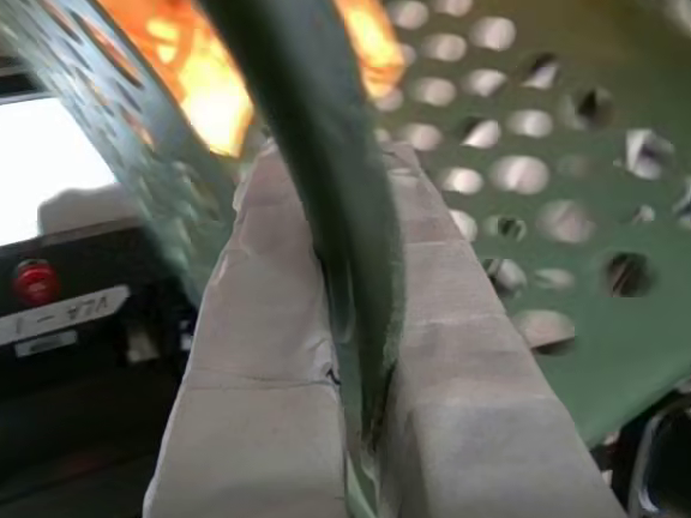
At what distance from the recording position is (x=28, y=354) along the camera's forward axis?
0.498 meters

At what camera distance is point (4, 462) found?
0.444 m

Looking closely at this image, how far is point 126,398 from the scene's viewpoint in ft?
1.587

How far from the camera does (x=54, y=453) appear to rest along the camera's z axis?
454 mm

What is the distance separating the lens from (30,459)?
44.9 cm

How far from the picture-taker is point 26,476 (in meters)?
0.441

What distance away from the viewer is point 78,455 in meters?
0.454

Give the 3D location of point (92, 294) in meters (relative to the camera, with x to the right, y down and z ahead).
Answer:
(-0.170, 0.023, 0.509)

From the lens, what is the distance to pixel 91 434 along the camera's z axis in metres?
0.465

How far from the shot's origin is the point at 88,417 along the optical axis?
0.469 meters

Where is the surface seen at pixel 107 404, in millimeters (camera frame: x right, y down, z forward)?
(-149, 90, 478)

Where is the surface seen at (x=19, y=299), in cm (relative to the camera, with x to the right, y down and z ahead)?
(-21.2, 2.6, 48.8)
